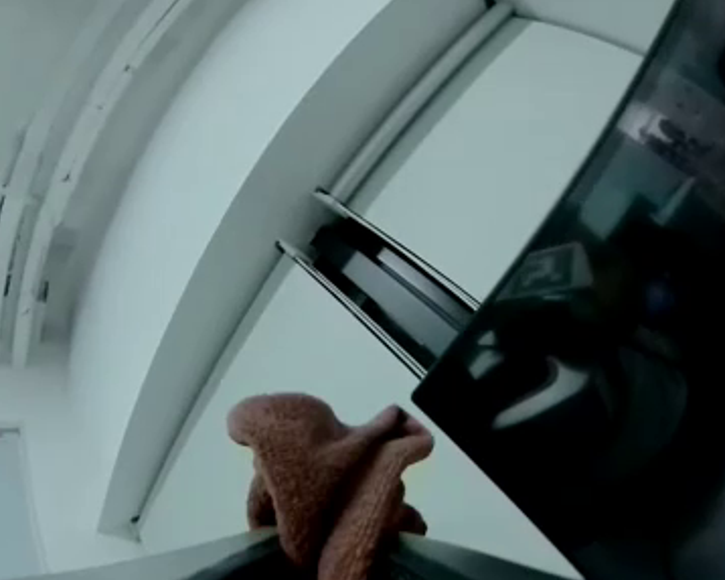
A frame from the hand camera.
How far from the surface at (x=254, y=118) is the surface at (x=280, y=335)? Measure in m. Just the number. 0.496
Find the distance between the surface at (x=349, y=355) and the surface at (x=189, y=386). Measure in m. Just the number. 0.512
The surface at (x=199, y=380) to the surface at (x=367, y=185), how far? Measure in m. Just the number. 0.668
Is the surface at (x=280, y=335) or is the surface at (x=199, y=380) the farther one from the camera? surface at (x=199, y=380)
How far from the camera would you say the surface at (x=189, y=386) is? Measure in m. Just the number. 0.742
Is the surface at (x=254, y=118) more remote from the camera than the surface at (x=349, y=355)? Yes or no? yes
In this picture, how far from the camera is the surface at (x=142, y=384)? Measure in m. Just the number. 0.641
